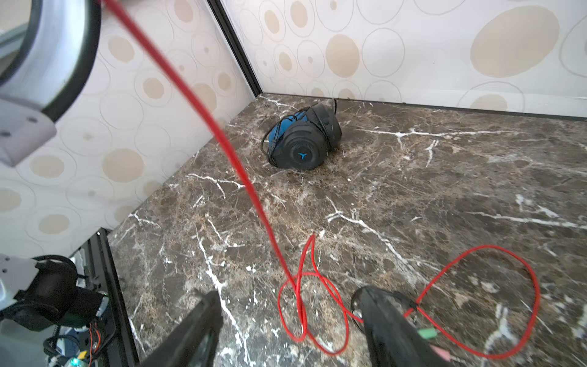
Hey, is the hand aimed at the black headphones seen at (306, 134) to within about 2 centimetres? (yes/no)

no

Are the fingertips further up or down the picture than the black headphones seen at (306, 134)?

down

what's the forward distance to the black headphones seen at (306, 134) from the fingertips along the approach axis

34.5 centimetres

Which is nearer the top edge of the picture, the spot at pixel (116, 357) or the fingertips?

the fingertips

